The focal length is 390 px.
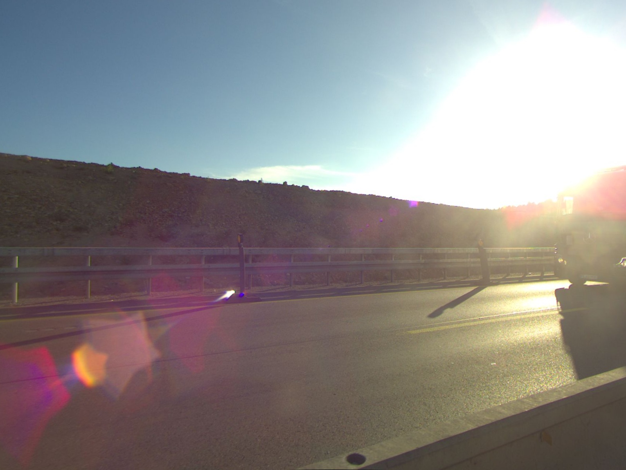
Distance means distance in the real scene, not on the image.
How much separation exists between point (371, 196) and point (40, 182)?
1742cm

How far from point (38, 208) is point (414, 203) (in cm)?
2090

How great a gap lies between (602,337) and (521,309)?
7.61ft

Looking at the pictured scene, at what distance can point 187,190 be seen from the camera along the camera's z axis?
62.5 feet

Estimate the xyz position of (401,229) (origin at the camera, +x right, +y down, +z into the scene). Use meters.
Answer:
(5.31, -0.34, 22.74)

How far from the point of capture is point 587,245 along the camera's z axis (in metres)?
12.2

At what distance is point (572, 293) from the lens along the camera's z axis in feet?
32.8

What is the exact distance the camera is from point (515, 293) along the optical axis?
9792 mm

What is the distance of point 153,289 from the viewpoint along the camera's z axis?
420 inches

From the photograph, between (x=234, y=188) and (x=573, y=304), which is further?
(x=234, y=188)

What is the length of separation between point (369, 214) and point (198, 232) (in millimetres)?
10804

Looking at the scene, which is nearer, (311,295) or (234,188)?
(311,295)

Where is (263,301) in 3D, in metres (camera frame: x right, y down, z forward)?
(-1.07, 1.39, 8.46)

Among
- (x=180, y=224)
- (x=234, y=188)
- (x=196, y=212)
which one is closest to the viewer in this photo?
(x=180, y=224)

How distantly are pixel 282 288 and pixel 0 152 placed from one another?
15069 millimetres

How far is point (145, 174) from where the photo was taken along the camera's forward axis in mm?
19090

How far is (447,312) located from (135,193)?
49.1 ft

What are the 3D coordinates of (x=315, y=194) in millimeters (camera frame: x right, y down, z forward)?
(175, -2340, 23186)

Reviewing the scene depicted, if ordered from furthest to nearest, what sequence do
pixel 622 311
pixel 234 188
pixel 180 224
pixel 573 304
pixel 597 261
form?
pixel 234 188 → pixel 180 224 → pixel 597 261 → pixel 573 304 → pixel 622 311

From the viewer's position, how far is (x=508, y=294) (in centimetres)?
960

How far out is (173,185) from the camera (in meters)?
19.0

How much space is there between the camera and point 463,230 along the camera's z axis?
25700 millimetres

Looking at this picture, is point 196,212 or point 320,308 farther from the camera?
point 196,212
